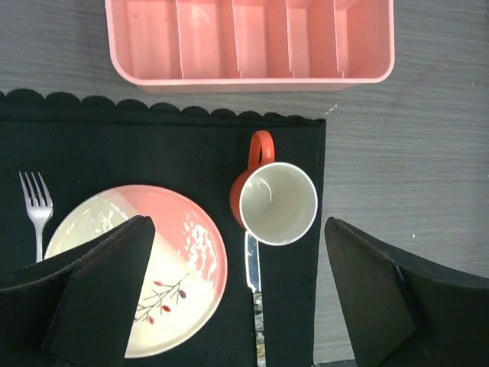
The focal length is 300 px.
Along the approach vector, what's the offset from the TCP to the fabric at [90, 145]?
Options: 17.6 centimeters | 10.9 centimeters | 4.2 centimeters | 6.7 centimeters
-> 17.6 centimeters
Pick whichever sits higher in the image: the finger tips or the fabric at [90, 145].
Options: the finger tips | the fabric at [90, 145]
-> the fabric at [90, 145]
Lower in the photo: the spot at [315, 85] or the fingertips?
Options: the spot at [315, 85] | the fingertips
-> the fingertips
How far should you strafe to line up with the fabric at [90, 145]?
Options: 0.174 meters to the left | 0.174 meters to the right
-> 0.174 meters to the left
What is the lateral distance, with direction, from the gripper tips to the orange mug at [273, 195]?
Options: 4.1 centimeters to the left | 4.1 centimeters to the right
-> 4.1 centimeters to the right
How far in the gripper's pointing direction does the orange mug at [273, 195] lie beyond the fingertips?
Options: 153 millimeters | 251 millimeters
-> 153 millimeters
